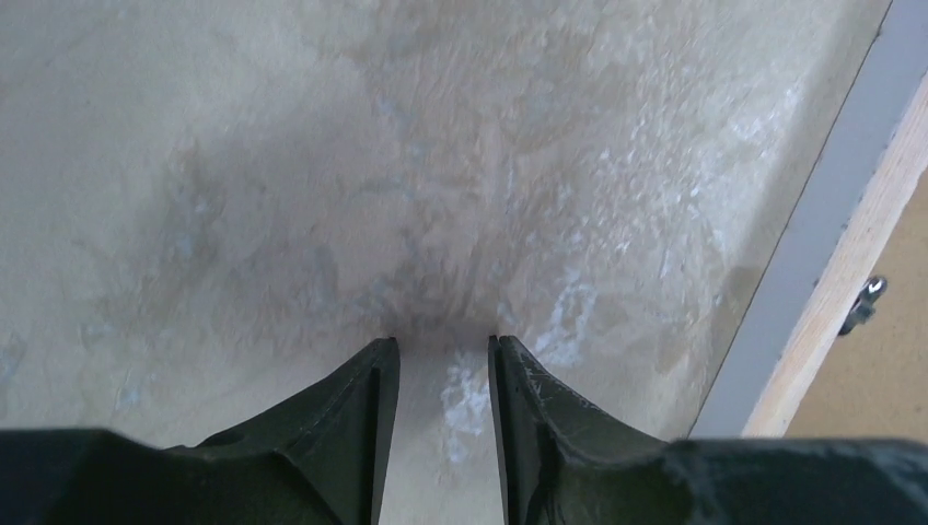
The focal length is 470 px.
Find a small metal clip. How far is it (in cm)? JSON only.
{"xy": [874, 289], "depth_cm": 16.2}
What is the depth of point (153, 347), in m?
0.144
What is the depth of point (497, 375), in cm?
13.3
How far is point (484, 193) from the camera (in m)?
0.139
